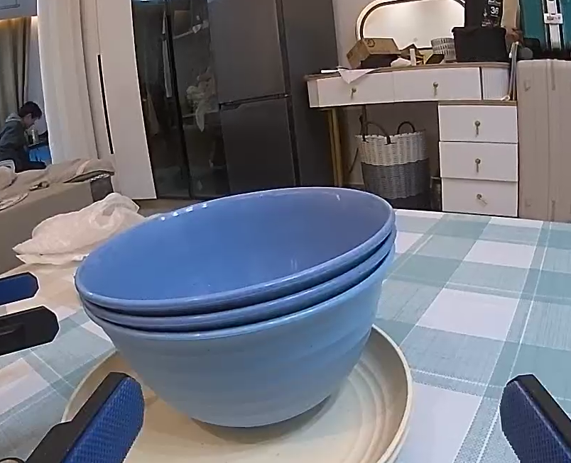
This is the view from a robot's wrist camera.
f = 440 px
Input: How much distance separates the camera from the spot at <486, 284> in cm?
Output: 45
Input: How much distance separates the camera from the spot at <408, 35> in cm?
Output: 225
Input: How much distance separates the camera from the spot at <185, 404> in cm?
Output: 22
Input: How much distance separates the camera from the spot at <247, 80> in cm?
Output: 255
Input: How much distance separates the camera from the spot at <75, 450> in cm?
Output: 7
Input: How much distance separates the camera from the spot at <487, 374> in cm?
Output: 30
